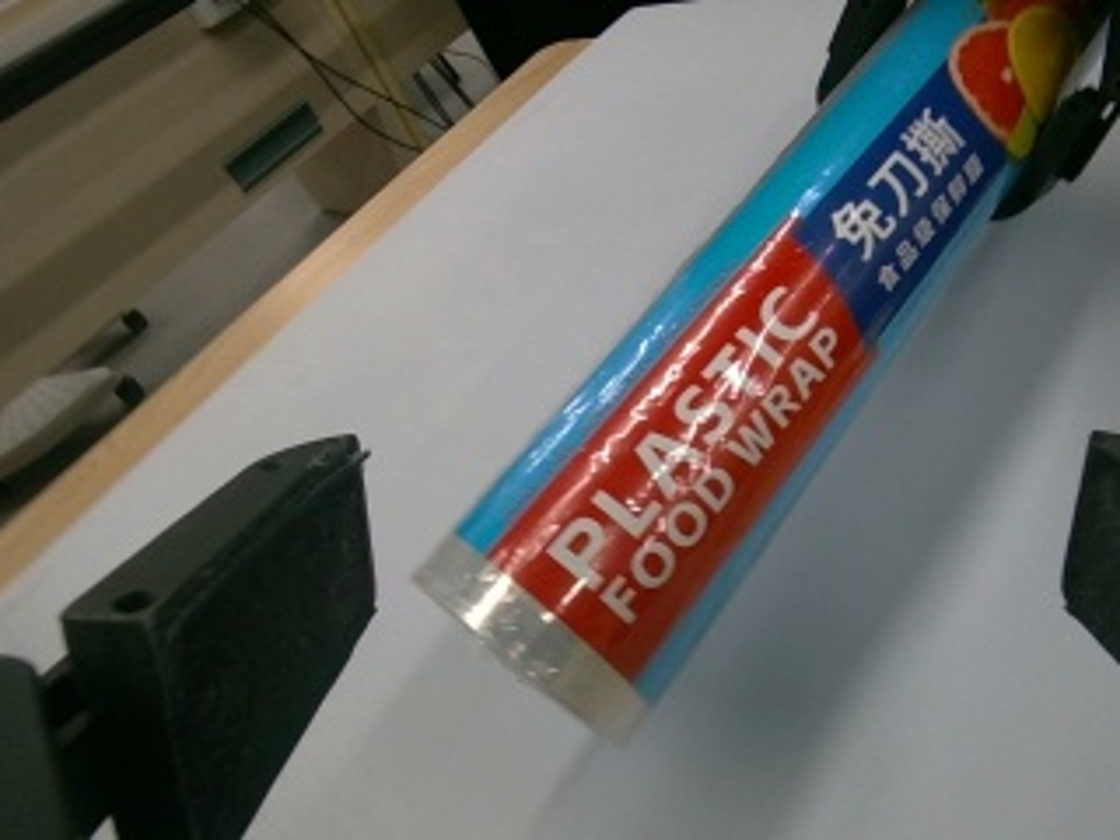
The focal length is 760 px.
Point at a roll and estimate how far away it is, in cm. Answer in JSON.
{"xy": [715, 404], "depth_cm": 16.5}
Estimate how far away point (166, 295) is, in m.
1.863
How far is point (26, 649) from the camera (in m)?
0.331
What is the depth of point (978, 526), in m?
0.227
